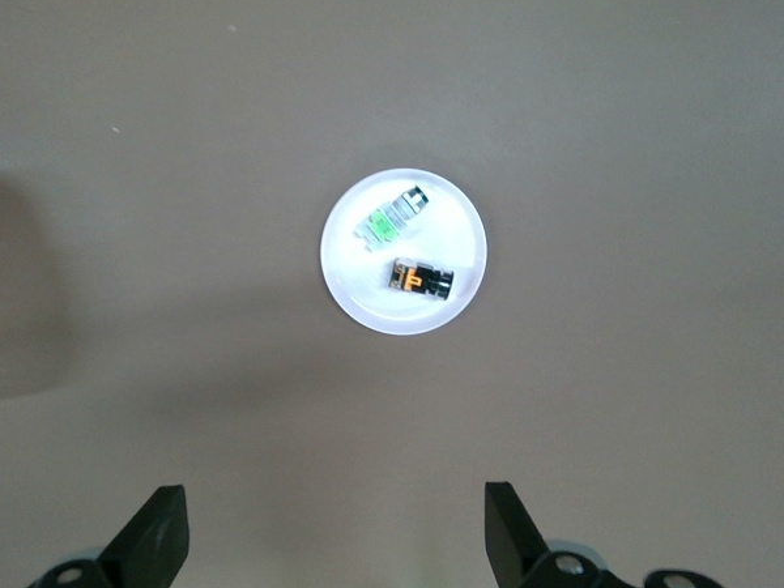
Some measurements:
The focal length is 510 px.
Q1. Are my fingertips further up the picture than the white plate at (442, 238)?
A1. No

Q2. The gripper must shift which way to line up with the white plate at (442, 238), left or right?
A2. Right

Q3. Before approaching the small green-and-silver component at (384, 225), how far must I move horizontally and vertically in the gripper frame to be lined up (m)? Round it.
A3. Right by 0.03 metres and up by 0.10 metres

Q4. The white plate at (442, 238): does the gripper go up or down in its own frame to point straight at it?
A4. Up

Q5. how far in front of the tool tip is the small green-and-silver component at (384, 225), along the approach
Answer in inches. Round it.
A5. 15 inches

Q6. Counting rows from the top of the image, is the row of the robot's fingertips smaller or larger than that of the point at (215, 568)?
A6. Smaller

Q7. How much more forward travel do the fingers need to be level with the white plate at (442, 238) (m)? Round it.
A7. 0.42 metres

